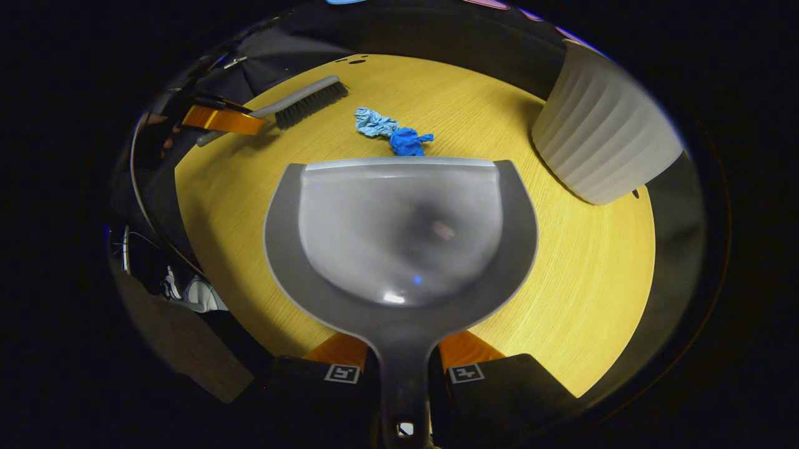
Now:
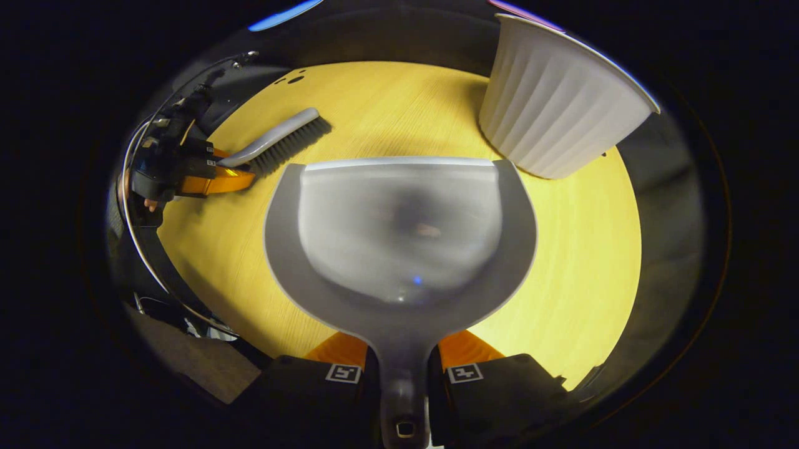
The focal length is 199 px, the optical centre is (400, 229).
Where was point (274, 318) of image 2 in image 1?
hidden
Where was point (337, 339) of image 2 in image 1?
on the gripper
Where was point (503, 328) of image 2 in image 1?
hidden
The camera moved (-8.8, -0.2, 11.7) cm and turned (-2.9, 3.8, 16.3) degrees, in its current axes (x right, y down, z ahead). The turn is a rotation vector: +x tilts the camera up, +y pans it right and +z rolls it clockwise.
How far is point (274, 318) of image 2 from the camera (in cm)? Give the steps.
Same point in image 1: hidden, so can't triangulate
Depth ≈ 17.9 cm
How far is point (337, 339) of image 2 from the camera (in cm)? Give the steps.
Same point in image 1: it moves with the camera, so can't triangulate
Depth ≈ 10.0 cm
